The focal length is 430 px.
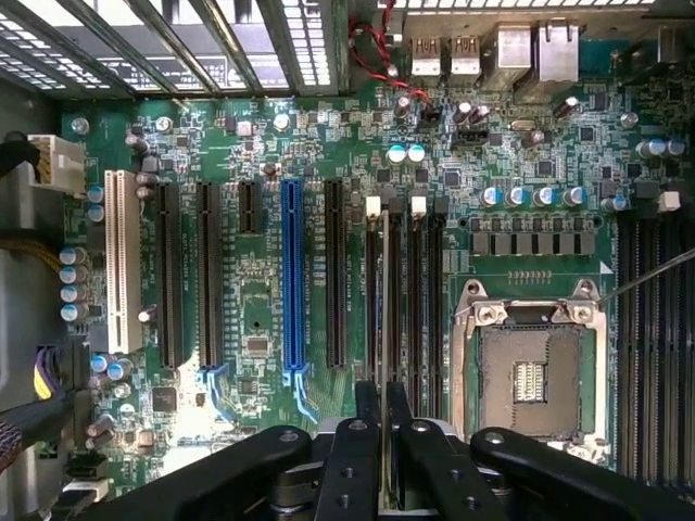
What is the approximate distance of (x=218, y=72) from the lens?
0.615ft

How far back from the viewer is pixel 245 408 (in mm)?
215

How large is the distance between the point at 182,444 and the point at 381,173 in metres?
0.169

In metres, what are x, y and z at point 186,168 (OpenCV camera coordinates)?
(-0.080, -0.048, 0.212)

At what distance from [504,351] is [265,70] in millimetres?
173

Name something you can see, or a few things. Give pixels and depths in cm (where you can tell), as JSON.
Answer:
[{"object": "ram", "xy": [384, 310]}, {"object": "white latch clips", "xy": [375, 207], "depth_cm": 19.4}, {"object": "empty processor socket", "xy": [529, 375], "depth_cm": 21.1}]

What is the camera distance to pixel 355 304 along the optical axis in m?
0.212

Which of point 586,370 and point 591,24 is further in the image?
point 586,370

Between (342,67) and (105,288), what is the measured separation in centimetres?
15.7

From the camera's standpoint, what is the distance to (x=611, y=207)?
20.5cm

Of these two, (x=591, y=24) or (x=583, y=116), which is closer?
(x=591, y=24)

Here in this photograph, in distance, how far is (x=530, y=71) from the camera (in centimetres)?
18.7

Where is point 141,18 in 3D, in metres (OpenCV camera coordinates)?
(-0.069, -0.083, 0.142)

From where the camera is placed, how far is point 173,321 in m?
0.206

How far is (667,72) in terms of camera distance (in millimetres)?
199

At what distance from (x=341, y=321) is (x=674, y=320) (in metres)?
0.165

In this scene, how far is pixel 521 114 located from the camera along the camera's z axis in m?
0.210
